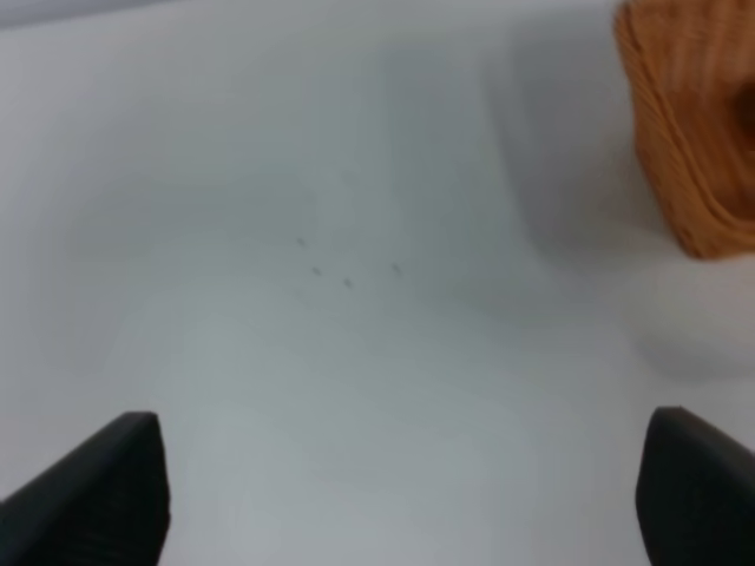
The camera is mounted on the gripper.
Q1. How far to the left or right of where the gripper is pointing is the basket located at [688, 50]?
A1. right: 18.9 centimetres

Q2. How far up or down in the gripper frame must the TCP shift to be aligned with the basket?
A2. up: 3.5 centimetres

